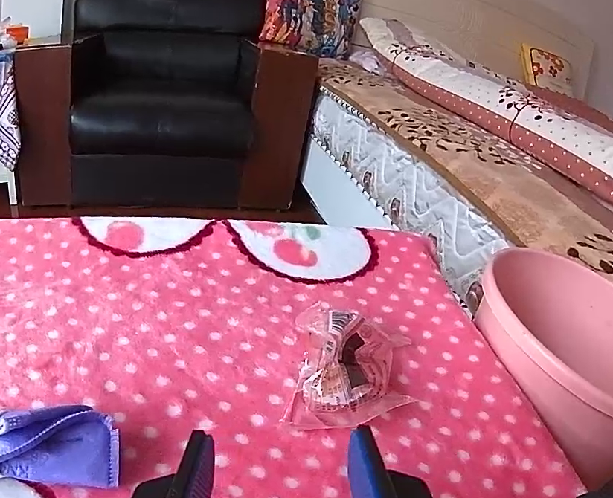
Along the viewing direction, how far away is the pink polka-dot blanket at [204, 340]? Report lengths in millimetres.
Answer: 265 millimetres
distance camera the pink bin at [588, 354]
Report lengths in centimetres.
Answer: 41.6 centimetres
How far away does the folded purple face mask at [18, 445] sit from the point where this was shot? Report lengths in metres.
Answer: 0.148 metres
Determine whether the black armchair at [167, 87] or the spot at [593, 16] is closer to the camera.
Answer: the black armchair at [167, 87]
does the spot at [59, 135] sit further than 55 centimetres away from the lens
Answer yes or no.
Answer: yes
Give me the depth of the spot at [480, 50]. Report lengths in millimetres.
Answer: 1970 millimetres
